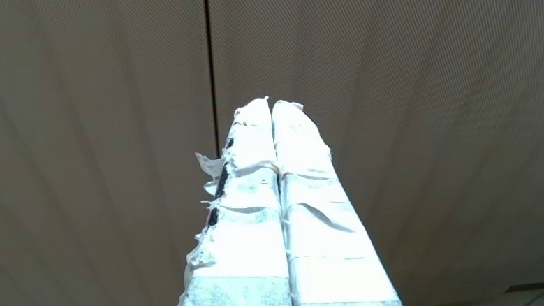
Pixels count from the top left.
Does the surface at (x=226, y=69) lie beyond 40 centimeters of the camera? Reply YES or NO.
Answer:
NO
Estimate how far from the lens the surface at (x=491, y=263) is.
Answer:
Along the camera's viewing axis, the surface at (x=491, y=263) is 59.8 centimeters out.
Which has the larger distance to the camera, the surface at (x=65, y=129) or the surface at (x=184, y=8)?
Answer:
Between the surface at (x=65, y=129) and the surface at (x=184, y=8), the one lying at greater depth is the surface at (x=65, y=129).
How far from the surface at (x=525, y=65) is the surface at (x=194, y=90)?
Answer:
Measured point to point, the surface at (x=194, y=90) and the surface at (x=525, y=65) are 22.8 centimeters apart.
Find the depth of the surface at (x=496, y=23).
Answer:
The surface at (x=496, y=23) sits 28.9 centimeters from the camera.
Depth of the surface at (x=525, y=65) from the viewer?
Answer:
The camera depth at the surface at (x=525, y=65) is 32.3 centimeters.
